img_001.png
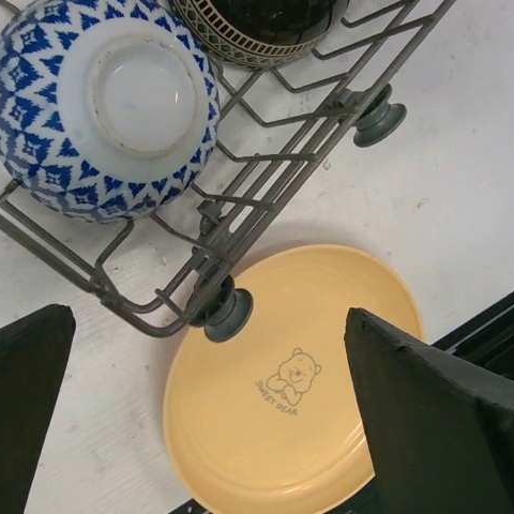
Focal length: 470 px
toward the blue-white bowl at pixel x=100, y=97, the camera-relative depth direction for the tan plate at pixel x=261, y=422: closer
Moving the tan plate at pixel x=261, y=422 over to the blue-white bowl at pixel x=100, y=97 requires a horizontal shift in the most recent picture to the left.
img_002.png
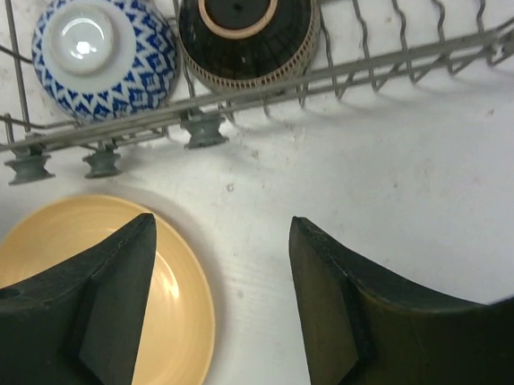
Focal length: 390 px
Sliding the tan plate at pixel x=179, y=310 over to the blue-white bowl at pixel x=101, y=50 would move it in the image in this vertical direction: up.
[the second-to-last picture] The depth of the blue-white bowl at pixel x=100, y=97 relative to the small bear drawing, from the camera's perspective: closer.
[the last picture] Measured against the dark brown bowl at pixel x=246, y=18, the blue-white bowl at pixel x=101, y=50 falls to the left in the image.
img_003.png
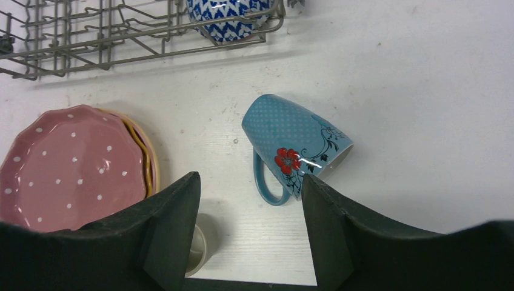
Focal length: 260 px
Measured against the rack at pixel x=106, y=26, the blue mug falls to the right in the image.
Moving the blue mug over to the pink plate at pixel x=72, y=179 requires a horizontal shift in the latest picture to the left.
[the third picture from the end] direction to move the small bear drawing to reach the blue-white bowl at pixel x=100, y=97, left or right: left
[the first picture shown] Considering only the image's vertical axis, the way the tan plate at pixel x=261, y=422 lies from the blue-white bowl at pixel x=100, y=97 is down.
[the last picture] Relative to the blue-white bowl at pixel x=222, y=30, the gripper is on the right.
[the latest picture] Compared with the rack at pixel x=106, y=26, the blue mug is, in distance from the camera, closer.
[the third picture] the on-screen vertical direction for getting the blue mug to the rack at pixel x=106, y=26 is up
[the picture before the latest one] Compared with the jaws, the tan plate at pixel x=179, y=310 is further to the left in the image.
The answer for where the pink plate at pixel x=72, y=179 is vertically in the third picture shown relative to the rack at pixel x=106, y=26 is down.
